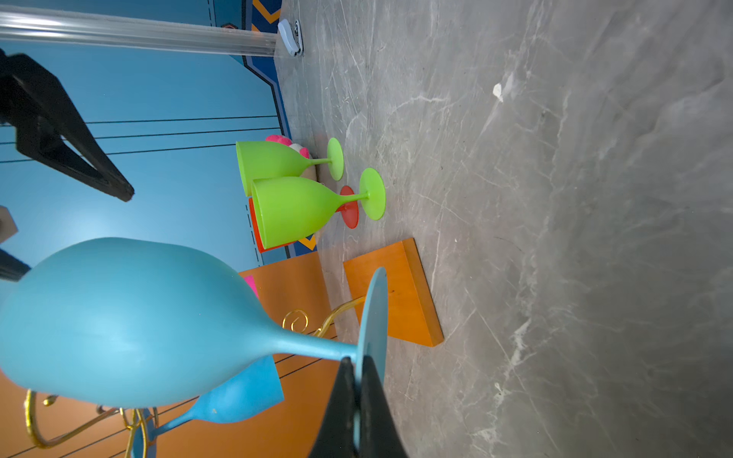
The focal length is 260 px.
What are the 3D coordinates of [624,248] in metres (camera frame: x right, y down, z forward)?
(0.156, 0.013, 0.150)

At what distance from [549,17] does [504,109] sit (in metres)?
0.053

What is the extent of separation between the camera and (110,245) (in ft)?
0.361

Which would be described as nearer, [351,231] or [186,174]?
[351,231]

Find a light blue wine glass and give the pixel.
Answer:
[118,321]

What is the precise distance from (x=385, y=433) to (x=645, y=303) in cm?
17.9

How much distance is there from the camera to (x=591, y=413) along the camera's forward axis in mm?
181

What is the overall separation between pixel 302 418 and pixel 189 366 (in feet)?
2.395

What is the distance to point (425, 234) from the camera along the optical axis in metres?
0.301

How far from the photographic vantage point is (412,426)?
41.6 centimetres

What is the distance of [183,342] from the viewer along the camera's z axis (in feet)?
0.312

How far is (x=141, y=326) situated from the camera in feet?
0.304

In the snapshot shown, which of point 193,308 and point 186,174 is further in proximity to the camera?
point 186,174

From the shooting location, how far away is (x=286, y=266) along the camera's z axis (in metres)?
0.718

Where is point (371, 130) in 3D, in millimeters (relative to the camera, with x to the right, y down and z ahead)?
(19, -123, 360)

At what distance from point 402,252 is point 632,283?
0.195m

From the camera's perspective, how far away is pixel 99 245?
0.360 feet
